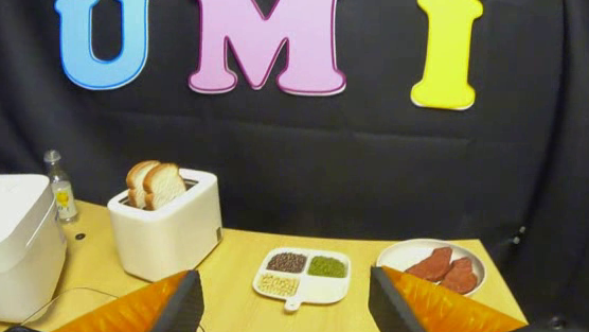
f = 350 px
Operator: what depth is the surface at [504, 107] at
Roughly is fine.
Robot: about 0.73 metres
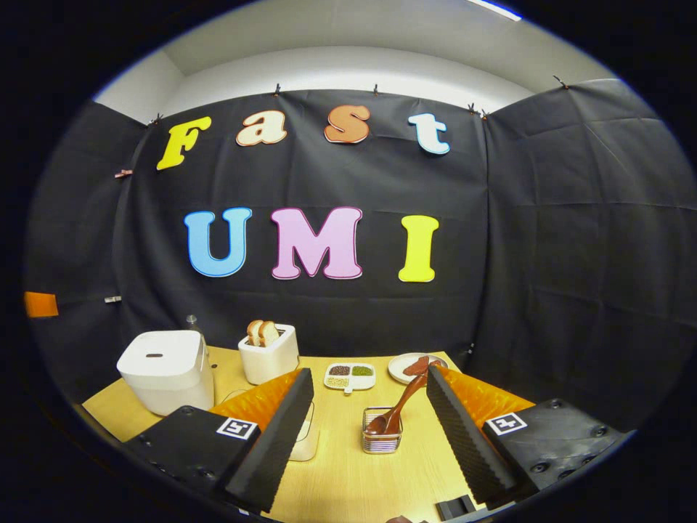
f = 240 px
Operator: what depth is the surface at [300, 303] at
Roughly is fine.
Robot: about 0.90 metres
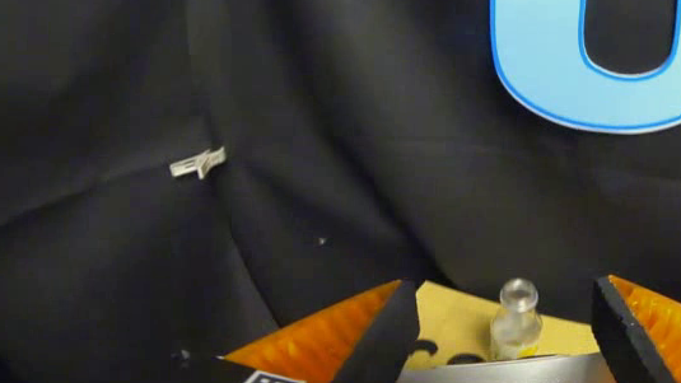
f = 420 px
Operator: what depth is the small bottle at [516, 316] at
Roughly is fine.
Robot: about 0.40 metres
